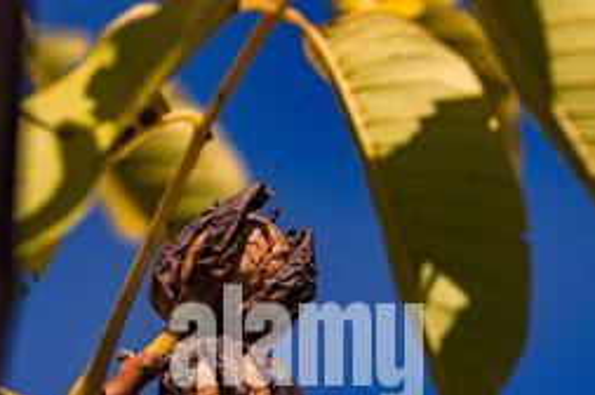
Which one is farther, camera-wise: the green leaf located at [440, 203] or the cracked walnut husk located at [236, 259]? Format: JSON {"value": "cracked walnut husk"}
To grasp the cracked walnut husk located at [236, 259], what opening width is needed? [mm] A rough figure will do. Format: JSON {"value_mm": 43}
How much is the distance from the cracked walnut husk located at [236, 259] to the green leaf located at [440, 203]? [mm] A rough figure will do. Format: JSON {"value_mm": 147}
